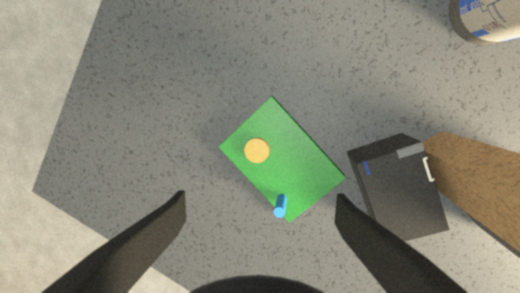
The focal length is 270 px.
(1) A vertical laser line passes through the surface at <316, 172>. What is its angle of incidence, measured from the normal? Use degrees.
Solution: 0
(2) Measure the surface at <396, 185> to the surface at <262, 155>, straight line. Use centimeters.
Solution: 10.9
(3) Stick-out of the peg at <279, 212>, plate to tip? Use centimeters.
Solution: 3.0
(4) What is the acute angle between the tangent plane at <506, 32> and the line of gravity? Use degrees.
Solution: 0
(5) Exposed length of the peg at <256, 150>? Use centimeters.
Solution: 0.6
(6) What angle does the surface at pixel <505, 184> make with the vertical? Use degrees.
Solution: 0
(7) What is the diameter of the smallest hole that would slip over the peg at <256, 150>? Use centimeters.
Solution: 2.2
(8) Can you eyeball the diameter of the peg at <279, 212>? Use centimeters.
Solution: 0.9
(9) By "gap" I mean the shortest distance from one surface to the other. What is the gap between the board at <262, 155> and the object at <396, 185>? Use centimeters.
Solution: 0.9
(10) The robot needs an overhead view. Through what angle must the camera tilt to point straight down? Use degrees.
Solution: 15
